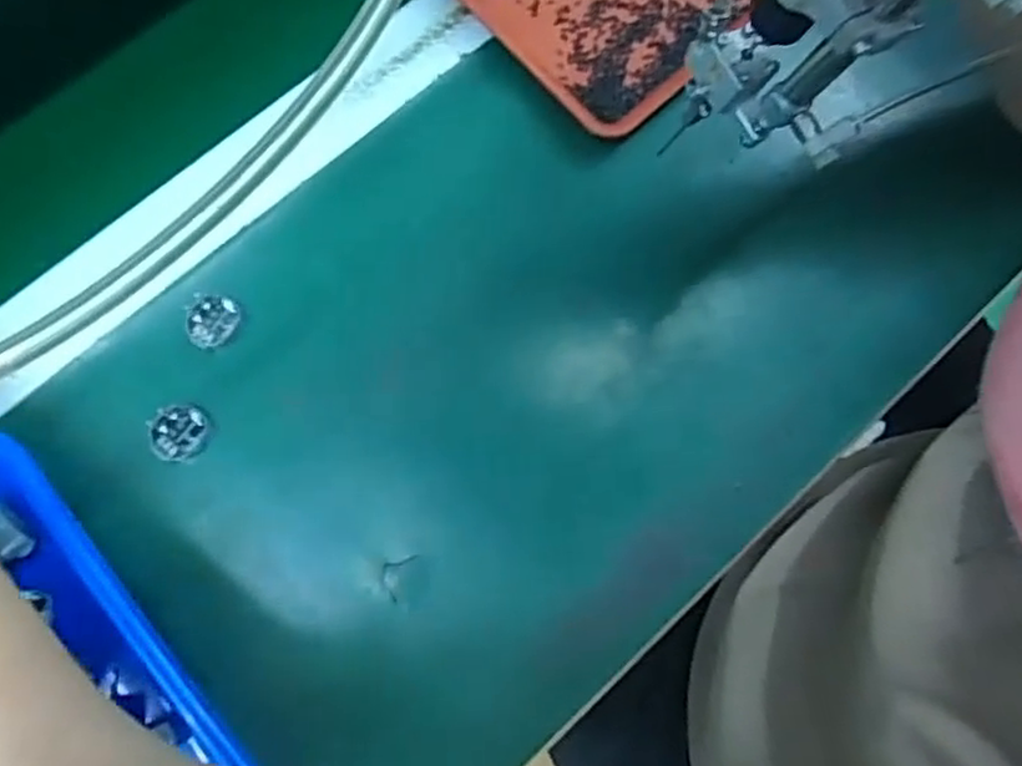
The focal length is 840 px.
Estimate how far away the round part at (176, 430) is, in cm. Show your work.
Endpoints: (148, 433), (211, 433)
Actual size ≈ 3.1 cm
Size in the image = 211 - 148 = 63 px
Depth = focal length × actual size / size in the image = 840 × 3.1 / 63 = 41.3 cm
